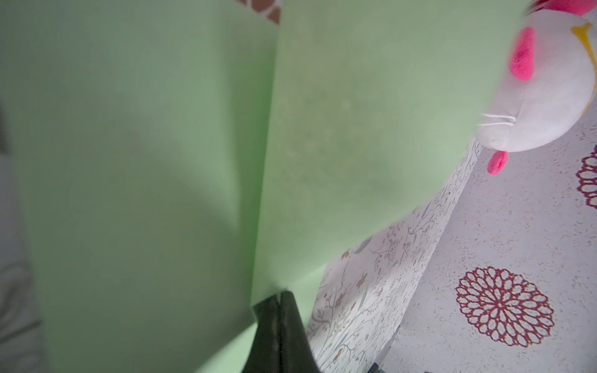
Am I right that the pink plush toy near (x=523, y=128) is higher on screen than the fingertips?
Yes.
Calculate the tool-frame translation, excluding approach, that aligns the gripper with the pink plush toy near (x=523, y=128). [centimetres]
23.0 centimetres to the right, 4.4 centimetres up.
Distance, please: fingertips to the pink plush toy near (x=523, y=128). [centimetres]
Approx. 26.9 centimetres.
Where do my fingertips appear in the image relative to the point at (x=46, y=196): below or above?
Below.
